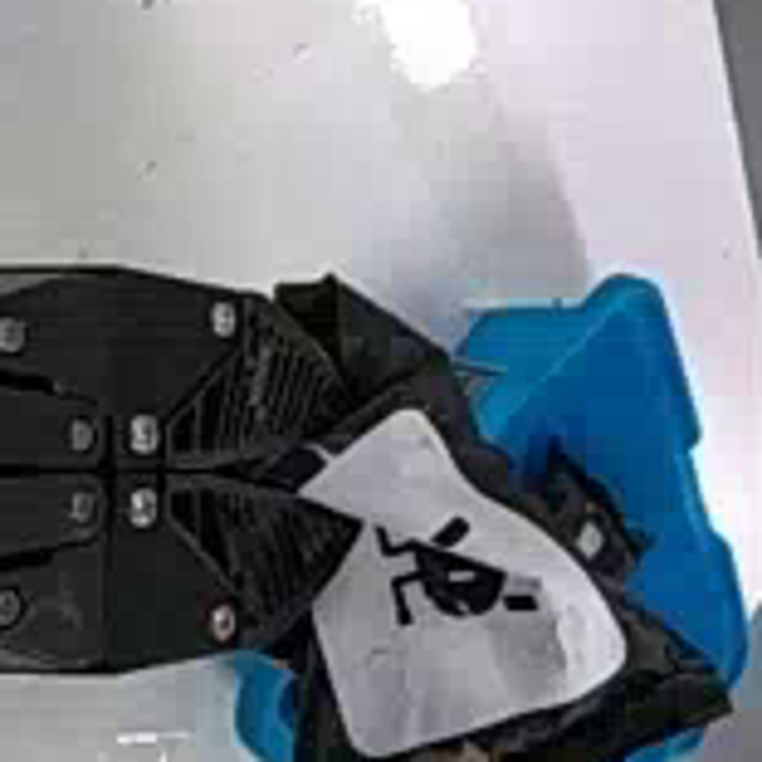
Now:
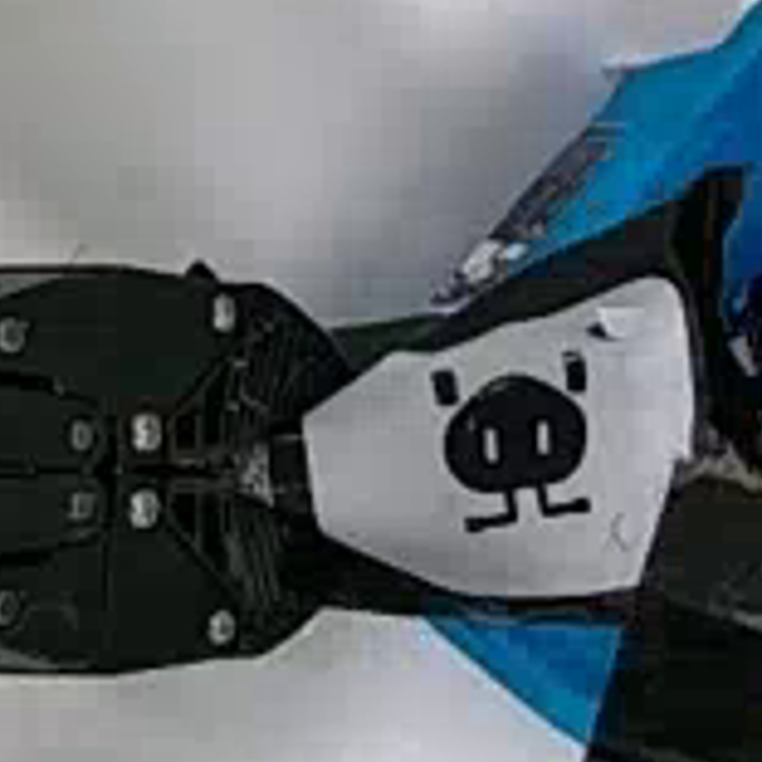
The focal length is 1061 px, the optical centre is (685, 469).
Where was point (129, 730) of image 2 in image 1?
out of view
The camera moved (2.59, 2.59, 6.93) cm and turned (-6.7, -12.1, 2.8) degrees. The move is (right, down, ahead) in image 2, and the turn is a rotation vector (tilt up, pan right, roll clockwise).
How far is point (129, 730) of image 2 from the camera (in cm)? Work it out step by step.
In image 1: out of view, so can't triangulate
Depth by eye ~ 32.9 cm
